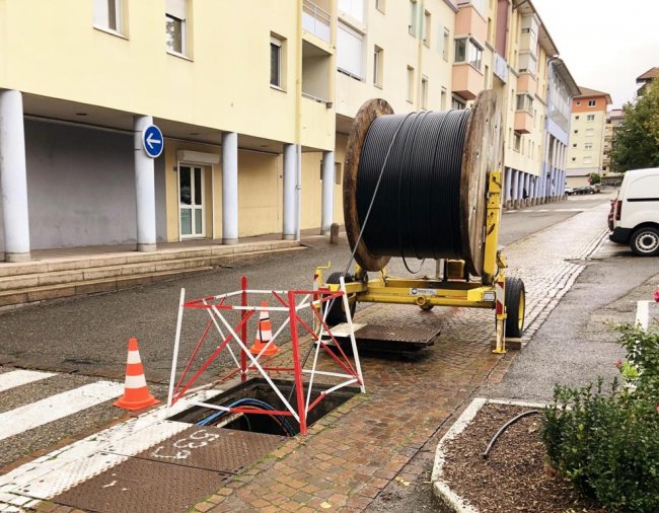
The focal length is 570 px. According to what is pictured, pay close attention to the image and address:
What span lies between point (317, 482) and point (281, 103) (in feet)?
52.3

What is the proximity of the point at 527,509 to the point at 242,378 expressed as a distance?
345 cm

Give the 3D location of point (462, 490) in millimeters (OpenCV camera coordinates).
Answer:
(829, 1452, 3553)

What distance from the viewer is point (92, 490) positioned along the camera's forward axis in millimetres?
3797

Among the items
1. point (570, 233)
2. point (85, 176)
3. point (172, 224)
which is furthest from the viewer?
point (570, 233)

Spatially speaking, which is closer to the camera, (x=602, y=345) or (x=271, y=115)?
(x=602, y=345)

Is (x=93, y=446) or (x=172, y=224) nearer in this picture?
(x=93, y=446)

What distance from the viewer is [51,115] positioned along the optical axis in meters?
13.6

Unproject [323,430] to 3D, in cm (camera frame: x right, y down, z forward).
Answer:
(-5, 146, 479)

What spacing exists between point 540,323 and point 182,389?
18.4ft

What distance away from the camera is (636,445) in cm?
307

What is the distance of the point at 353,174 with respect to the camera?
23.6 feet

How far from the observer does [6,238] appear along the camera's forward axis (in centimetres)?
1062

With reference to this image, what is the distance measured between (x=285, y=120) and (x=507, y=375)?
46.2 feet

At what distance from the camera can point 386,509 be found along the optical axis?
3.59 meters

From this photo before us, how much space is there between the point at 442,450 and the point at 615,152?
47605 mm

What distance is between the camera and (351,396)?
566cm

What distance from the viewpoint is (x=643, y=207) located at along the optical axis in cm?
1548

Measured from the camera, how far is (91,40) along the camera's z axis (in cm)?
1177

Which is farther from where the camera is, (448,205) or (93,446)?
(448,205)

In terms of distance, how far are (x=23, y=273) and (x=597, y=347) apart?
958cm

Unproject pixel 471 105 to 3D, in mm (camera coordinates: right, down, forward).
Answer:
(1726, -1824, 6926)

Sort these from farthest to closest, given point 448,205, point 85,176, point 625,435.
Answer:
point 85,176 → point 448,205 → point 625,435
